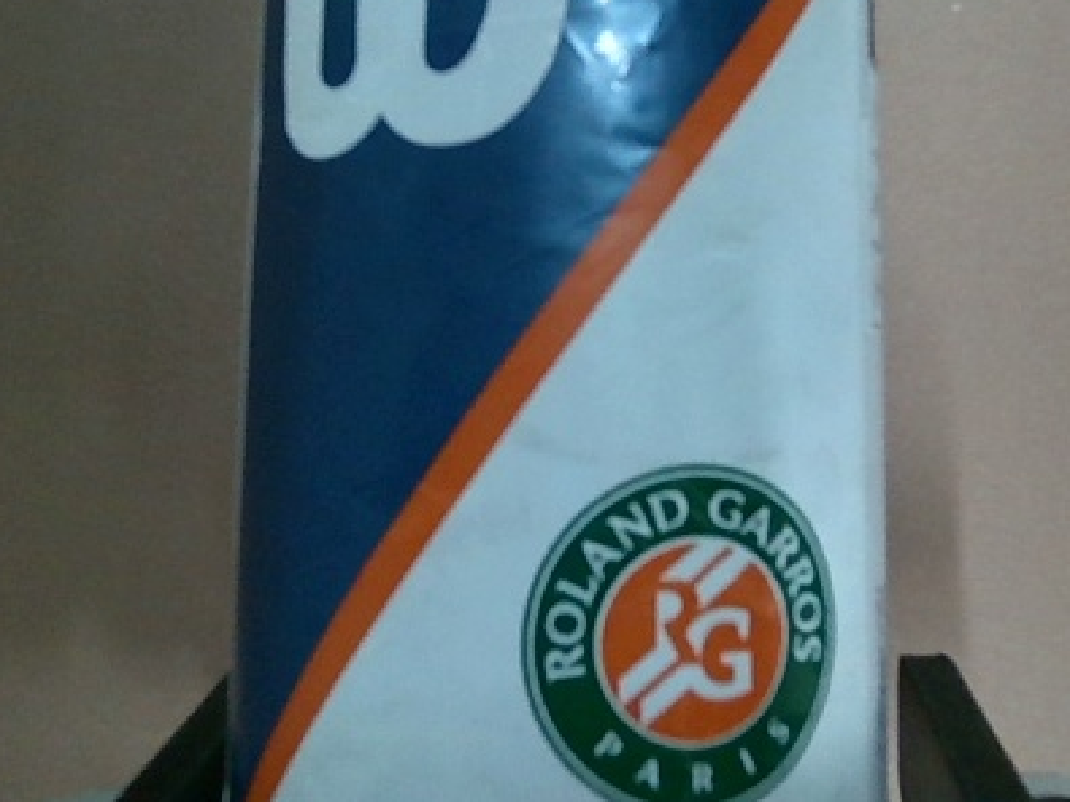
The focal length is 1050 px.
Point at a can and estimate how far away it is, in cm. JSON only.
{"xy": [560, 668], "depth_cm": 9.9}
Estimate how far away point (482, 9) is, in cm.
10.3
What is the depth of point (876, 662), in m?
0.113
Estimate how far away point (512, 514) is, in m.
0.100
